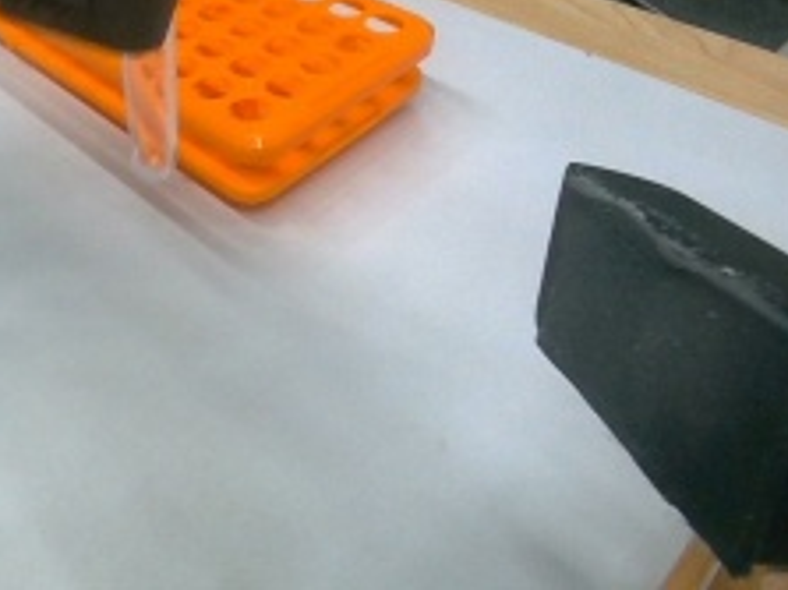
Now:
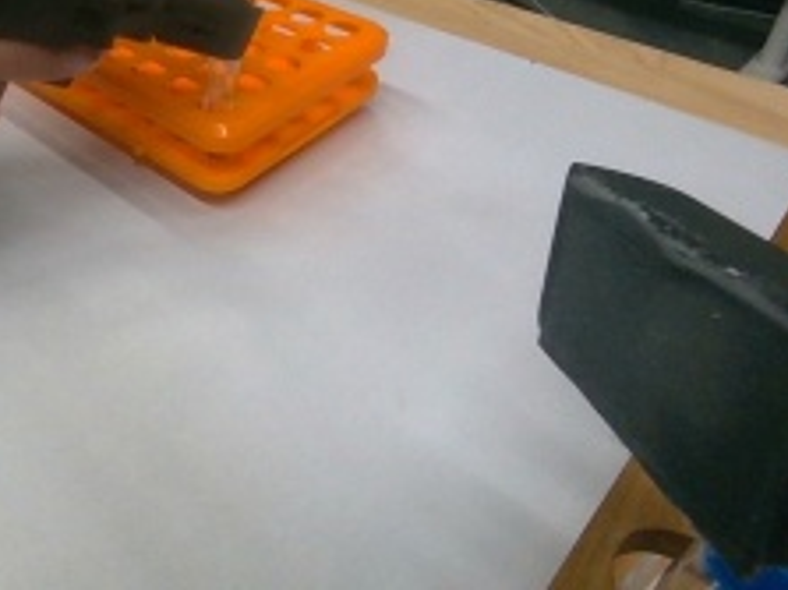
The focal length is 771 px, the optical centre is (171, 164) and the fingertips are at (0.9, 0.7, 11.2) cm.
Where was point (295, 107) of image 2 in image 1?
[334, 112]
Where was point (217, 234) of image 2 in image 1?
[250, 247]
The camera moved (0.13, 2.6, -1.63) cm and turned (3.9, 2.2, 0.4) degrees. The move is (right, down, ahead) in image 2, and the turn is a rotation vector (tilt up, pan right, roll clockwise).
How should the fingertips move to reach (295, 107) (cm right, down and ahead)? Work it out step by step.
In image 1: (334, 112)
Lens distortion: small
With the camera's turn undone = (334, 112) rotated by (-3.9, -2.2, -0.4) degrees = (303, 164)
Shift in y = 164 - 107 = 57 px
Pixels from centre = 164 - 164 = 0 px
Depth = (focal length * move down - pixels from centre * move ahead) / shift = (771 * 2.6 - 0 * (-1.63)) / 57 = (2004.6 - 0) / 57 = 2004.6 / 57 = 35.2 cm
Right of the camera = (x - centre x) * depth / focal length = (295 - 171) * 35.2 / 771 = 5.7 cm
Down from the camera = (y - centre y) * depth / focal length = (107 - 164) * 35.2 / 771 = -2.6 cm
Offset = (right, down, depth) - fingertips = (5.7, -2.6, 35.2) - (0.9, 0.7, 11.2) = (4.8, -3.3, 24.0) cm
Is that point where the fingertips would close? no
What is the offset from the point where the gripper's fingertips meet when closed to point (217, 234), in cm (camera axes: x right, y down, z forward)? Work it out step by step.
In image 1: (250, 247)
Lens distortion: small
With the camera's turn undone = (250, 247) rotated by (-3.9, -2.2, -0.4) degrees = (222, 300)
Shift in y = 300 - 234 = 66 px
Pixels from centre = 300 - 164 = 136 px
Depth = (focal length * move down - pixels from centre * move ahead) / shift = (771 * 2.6 - 136 * (-1.63)) / 66 = (2004.6 - (-221.68)) / 66 = 2226.28 / 66 = 33.7 cm
Right of the camera = (x - centre x) * depth / focal length = (217 - 171) * 33.7 / 771 = 2.0 cm
Down from the camera = (y - centre y) * depth / focal length = (234 - 164) * 33.7 / 771 = 3.1 cm
Offset = (right, down, depth) - fingertips = (2.0, 3.1, 33.7) - (0.9, 0.7, 11.2) = (1.1, 2.4, 22.5) cm
Is that point where the fingertips would close? no
